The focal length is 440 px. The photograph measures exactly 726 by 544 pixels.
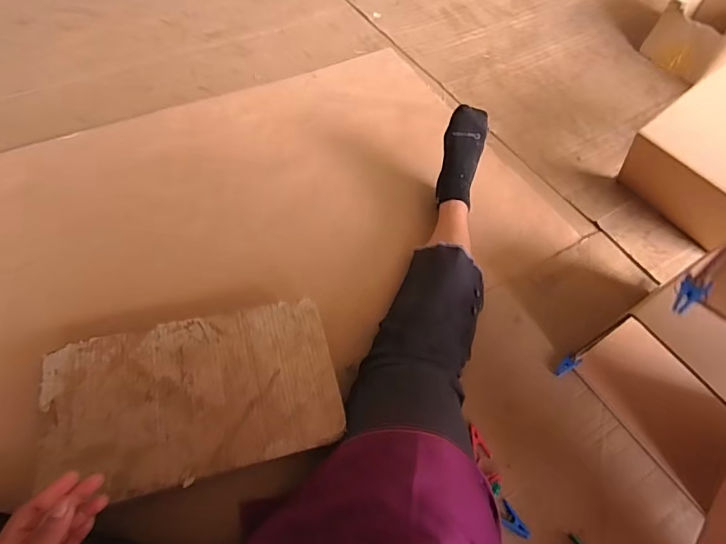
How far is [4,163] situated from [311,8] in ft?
2.794

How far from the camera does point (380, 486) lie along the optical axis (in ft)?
1.657

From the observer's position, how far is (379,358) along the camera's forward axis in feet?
2.047

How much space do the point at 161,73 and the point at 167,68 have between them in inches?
1.09

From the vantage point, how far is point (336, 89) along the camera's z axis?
1031 millimetres

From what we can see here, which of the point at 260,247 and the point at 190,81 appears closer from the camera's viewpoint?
the point at 260,247

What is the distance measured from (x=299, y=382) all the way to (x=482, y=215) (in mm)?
514

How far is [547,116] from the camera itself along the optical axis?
1083mm

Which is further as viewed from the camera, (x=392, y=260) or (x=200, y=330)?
(x=392, y=260)

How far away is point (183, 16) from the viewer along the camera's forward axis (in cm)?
118.0

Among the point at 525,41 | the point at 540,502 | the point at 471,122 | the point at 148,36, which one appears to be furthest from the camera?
the point at 525,41

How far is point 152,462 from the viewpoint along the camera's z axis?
0.530 metres

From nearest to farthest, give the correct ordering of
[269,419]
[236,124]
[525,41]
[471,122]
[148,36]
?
[269,419], [471,122], [236,124], [148,36], [525,41]

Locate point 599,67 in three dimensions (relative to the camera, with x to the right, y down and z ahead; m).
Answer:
(0.644, -0.557, 1.195)

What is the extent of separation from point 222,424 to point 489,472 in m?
0.385

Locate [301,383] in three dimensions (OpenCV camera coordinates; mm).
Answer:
(-84, 153, 605)

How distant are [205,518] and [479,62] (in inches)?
46.47

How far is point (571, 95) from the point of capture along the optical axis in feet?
3.713

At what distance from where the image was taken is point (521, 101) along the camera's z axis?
1102mm

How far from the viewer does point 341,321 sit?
72.9 cm

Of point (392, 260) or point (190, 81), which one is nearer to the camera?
point (392, 260)

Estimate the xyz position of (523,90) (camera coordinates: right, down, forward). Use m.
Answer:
(0.412, -0.467, 1.127)

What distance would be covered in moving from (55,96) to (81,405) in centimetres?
68.2
